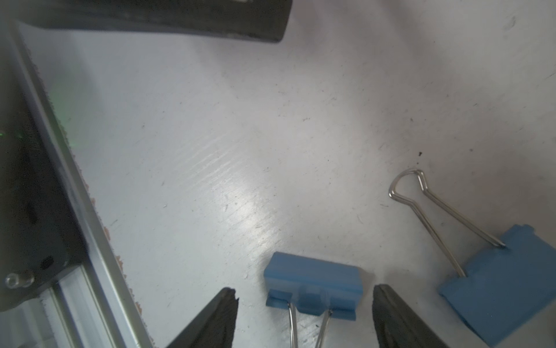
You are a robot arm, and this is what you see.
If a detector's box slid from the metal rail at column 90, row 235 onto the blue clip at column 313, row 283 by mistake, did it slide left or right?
Right

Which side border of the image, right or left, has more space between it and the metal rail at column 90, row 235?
Right

